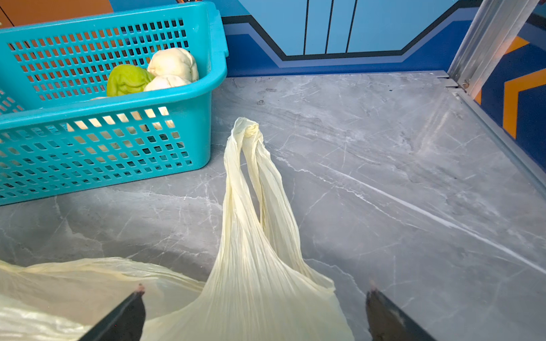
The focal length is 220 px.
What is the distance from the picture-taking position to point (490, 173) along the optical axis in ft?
0.810

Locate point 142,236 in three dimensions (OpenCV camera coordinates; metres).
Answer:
(-0.121, 0.057, 0.196)

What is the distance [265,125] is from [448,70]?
0.358 metres

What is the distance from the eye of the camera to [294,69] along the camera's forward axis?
43.7cm

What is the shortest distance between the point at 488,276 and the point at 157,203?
28.4 cm

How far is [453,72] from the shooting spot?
0.418 metres

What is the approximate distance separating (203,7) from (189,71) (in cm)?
8.2

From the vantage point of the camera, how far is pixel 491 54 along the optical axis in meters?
0.363

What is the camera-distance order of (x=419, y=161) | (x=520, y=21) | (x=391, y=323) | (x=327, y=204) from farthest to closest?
(x=520, y=21) → (x=419, y=161) → (x=327, y=204) → (x=391, y=323)

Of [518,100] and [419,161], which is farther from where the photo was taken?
[518,100]

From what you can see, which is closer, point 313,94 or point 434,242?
point 434,242

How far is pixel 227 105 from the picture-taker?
1.110ft

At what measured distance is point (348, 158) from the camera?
0.261m

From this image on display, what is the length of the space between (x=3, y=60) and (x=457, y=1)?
2.226 feet

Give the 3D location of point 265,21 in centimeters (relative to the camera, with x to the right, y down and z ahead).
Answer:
(-1.5, -23.3, 38.6)

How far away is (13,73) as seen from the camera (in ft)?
1.011

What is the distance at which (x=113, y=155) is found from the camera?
7.97 inches

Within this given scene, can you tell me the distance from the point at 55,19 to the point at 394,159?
587 millimetres

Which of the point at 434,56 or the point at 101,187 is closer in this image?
the point at 101,187

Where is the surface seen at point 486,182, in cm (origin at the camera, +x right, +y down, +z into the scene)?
(20.8, 1.2, 23.9)

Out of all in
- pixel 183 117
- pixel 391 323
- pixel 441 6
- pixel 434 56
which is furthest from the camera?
pixel 434 56

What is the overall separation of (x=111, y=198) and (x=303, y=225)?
20.0cm

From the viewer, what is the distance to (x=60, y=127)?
0.167m
